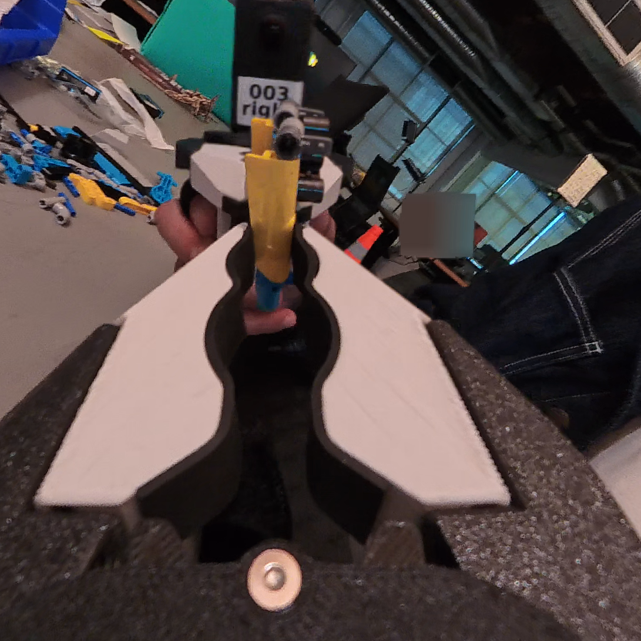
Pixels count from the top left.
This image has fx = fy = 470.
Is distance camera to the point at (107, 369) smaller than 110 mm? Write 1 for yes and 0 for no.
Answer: 1
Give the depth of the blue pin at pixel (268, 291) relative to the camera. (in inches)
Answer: 5.9 in
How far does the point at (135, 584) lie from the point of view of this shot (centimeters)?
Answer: 5.3 cm
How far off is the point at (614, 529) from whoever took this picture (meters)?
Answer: 0.067 m
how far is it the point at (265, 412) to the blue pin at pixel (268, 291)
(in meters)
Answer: 0.173 m
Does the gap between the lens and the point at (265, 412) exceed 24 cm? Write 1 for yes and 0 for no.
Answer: 1
